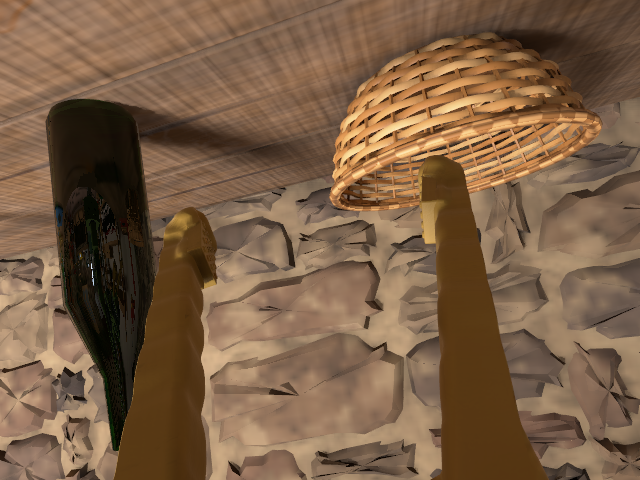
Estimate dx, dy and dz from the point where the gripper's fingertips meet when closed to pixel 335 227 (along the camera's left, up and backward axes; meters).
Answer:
(-0.031, 0.007, -0.493)

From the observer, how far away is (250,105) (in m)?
0.375

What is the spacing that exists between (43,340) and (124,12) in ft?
2.687

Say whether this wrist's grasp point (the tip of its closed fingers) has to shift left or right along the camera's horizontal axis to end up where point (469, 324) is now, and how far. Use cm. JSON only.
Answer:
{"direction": "right", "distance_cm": 3.5}

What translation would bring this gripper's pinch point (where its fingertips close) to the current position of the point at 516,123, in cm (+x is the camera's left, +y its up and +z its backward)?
(-14.6, 6.9, -9.5)

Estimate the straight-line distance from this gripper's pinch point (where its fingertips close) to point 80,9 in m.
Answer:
0.199

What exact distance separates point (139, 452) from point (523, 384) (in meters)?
0.637

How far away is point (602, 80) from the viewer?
0.477m

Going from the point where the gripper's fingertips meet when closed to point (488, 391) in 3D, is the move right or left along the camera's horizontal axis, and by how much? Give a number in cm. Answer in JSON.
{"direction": "right", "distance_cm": 3.2}

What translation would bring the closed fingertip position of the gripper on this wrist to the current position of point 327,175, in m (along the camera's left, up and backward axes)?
(-0.017, 0.100, -0.489)

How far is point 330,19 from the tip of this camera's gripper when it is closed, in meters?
0.181

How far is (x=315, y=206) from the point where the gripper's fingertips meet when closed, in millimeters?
502

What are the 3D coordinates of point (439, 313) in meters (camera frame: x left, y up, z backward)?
(-0.027, -0.017, -0.084)

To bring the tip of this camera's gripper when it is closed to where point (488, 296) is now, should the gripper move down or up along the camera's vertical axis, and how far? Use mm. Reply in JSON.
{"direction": "down", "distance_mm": 29}

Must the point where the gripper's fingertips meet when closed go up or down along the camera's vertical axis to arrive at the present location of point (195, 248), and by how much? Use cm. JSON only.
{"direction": "down", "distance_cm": 1.9}

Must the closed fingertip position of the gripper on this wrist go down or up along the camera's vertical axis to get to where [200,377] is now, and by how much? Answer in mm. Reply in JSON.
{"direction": "down", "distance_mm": 51}

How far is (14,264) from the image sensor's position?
827 mm

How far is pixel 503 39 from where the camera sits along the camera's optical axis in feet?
1.097

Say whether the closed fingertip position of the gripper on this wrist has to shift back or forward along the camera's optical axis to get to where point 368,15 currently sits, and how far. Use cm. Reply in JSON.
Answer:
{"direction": "forward", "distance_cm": 10.6}

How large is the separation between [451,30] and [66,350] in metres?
0.890
